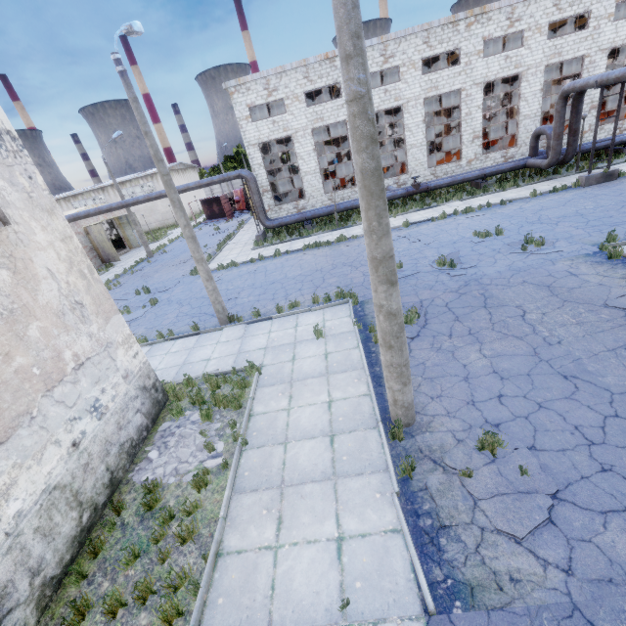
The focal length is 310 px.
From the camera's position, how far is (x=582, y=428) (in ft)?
18.0

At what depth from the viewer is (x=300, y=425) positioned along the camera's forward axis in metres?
7.05

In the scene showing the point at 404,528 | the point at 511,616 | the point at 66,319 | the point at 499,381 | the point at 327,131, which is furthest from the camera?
the point at 327,131

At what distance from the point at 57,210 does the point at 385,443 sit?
829 cm

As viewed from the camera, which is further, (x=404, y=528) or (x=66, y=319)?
(x=66, y=319)

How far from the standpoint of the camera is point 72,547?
18.1 feet

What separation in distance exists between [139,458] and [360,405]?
5312 millimetres

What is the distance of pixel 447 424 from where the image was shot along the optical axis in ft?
20.4

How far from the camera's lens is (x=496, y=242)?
1379 cm

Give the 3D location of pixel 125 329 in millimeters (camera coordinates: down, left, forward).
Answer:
(410, 4755, 7945)

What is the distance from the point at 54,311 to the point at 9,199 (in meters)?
2.13

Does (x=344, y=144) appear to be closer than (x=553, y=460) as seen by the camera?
No

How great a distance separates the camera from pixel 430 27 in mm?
22297

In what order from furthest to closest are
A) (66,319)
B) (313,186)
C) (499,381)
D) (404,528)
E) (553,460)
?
(313,186), (499,381), (66,319), (553,460), (404,528)

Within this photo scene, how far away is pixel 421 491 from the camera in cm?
519

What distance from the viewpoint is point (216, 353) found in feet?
35.5

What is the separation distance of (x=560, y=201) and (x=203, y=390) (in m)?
19.9

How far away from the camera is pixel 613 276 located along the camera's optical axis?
30.8 feet

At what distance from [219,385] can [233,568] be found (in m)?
4.72

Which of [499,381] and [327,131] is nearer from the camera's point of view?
[499,381]

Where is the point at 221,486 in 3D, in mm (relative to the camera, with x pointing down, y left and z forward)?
(3410, 1796, 6148)

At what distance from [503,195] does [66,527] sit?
25.2 metres

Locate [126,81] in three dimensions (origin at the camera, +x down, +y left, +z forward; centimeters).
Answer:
(-676, 544, 914)
